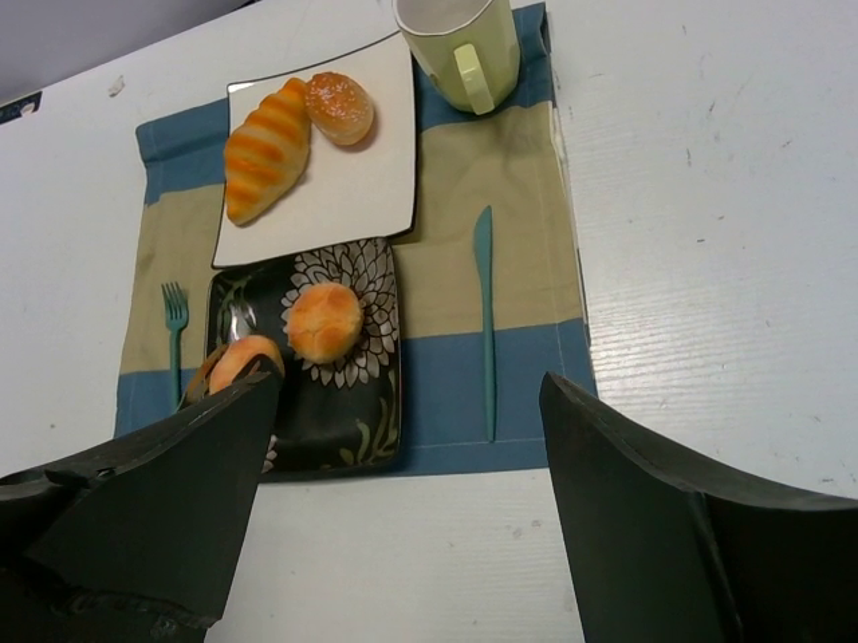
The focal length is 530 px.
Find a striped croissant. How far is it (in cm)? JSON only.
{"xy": [266, 150], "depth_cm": 48.4}
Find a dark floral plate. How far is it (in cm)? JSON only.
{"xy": [341, 409], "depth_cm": 43.3}
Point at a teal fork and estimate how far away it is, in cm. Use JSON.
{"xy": [174, 298], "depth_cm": 53.8}
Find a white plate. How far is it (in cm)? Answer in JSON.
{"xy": [353, 194], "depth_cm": 48.5}
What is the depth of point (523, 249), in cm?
41.9
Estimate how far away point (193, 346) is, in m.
0.518
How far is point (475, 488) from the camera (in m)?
0.390
